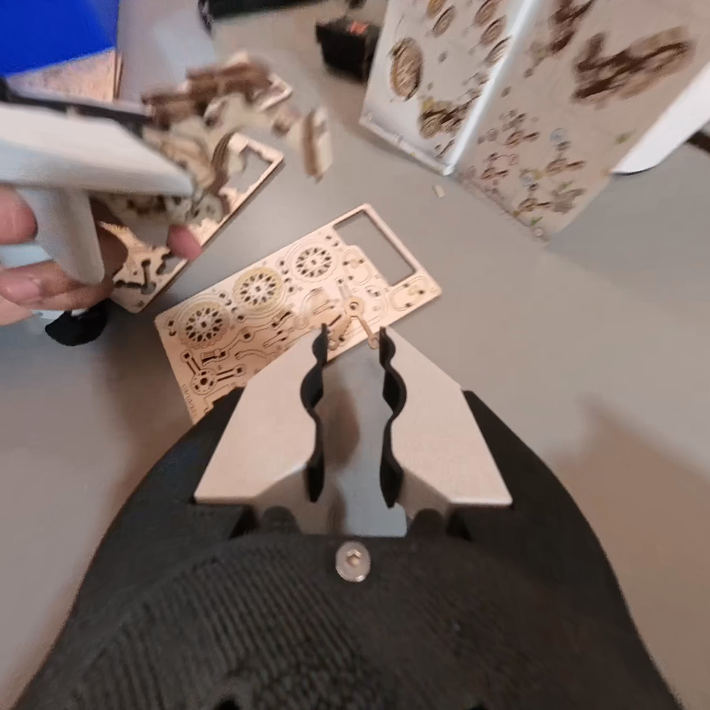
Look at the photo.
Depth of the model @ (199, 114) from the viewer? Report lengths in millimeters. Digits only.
94
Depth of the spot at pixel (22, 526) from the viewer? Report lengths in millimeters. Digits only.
159
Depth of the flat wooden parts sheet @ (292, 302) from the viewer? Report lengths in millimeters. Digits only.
193
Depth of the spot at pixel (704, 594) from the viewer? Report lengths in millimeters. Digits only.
126
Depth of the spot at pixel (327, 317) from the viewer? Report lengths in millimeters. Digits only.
187
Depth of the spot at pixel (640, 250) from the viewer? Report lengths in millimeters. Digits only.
187
